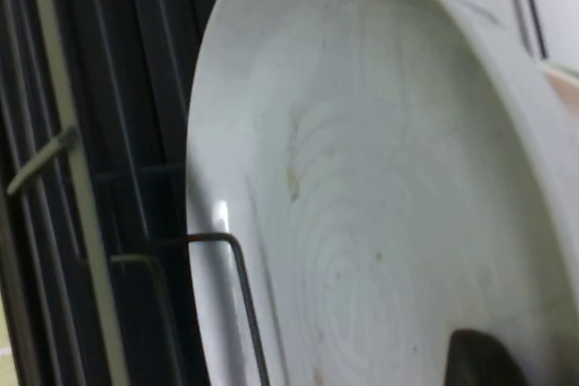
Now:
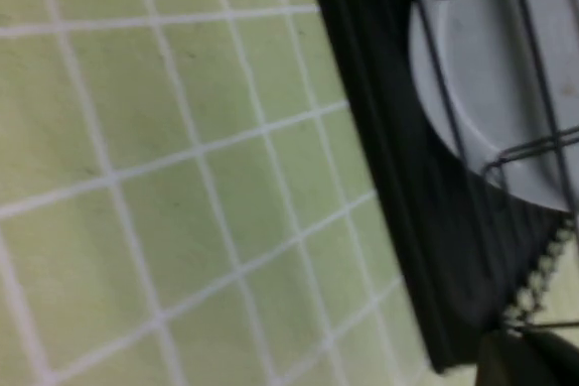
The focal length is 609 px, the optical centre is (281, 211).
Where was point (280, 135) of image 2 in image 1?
out of view
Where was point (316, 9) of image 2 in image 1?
out of view
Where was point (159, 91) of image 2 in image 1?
out of view
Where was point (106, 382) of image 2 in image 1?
out of view
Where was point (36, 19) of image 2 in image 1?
out of view
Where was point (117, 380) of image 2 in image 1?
out of view
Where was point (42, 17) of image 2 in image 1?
out of view
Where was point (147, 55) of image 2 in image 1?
out of view
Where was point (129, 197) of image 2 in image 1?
out of view
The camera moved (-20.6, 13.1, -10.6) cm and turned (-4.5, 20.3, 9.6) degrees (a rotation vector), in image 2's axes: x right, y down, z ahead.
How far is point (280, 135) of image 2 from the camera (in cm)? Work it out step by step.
In image 1: out of view, so can't triangulate
Estimated depth: about 23.8 cm
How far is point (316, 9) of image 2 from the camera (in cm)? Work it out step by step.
In image 1: out of view, so can't triangulate
Estimated depth: about 26.6 cm
